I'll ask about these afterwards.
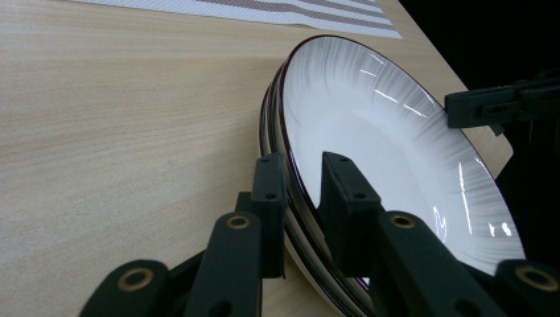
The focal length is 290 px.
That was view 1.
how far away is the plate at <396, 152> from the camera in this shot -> roughly 0.214 m
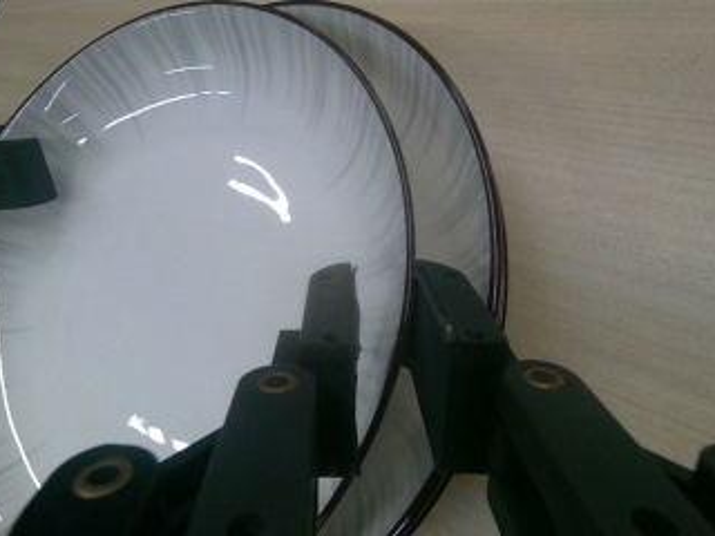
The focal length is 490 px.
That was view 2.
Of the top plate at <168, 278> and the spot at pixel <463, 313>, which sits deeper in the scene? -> the top plate at <168, 278>
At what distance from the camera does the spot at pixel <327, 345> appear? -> roughly 0.072 m
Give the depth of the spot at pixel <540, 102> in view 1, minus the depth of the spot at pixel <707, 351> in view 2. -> 0.078 m
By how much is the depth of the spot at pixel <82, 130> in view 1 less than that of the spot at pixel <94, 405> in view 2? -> 0.059 m
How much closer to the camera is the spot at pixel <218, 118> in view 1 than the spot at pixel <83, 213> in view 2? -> 0.030 m
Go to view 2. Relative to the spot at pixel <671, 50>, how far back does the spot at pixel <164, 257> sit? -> roughly 0.045 m
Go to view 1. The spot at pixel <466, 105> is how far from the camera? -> roughly 0.209 m
